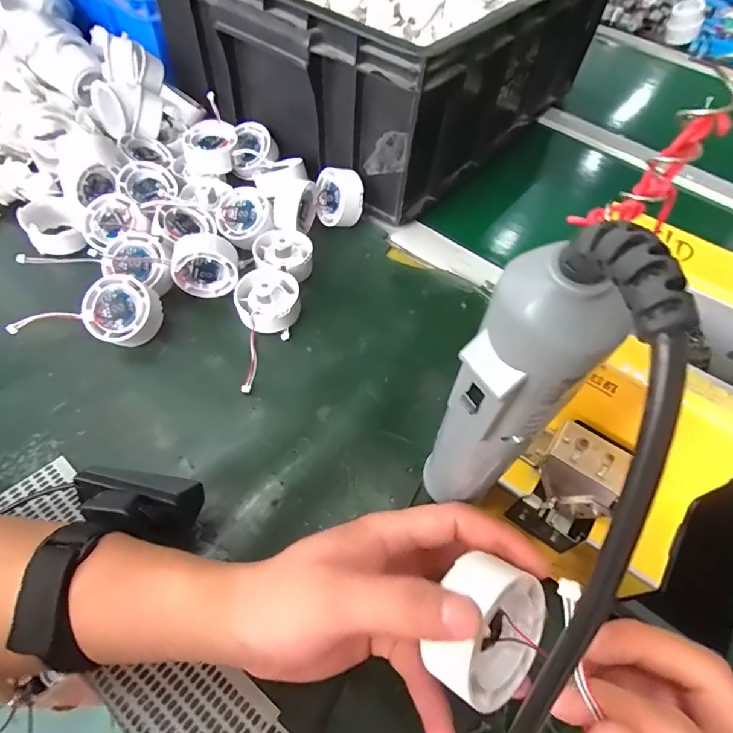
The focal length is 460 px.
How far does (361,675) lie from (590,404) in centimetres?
20.6

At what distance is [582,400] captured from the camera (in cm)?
26.2

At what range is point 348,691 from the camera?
10.49 inches

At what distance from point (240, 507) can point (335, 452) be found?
0.074 metres

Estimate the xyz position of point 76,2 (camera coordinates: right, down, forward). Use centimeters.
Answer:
(-36.8, -46.2, 58.6)

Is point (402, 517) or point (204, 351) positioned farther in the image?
point (204, 351)

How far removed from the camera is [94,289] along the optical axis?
0.369 metres

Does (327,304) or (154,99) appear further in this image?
(154,99)

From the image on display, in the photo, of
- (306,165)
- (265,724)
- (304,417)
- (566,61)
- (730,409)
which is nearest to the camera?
(730,409)

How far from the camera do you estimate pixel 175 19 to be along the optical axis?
1.615ft

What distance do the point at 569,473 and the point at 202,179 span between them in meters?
0.450

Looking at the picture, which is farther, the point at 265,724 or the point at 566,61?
the point at 566,61

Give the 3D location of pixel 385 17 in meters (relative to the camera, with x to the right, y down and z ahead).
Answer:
(0.020, -0.374, 0.496)

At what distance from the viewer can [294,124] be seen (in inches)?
18.71

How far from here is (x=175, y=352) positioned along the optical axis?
1.268ft

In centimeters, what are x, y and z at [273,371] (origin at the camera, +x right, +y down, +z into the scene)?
(-7.7, 0.4, 38.2)

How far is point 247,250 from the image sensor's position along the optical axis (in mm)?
446

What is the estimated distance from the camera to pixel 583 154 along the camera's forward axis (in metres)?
0.766

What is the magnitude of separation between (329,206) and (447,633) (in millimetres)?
402

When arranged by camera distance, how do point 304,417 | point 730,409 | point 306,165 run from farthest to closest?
point 306,165
point 304,417
point 730,409

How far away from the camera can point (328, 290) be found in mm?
436

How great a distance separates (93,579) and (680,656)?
25.3 cm

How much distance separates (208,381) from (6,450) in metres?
0.143
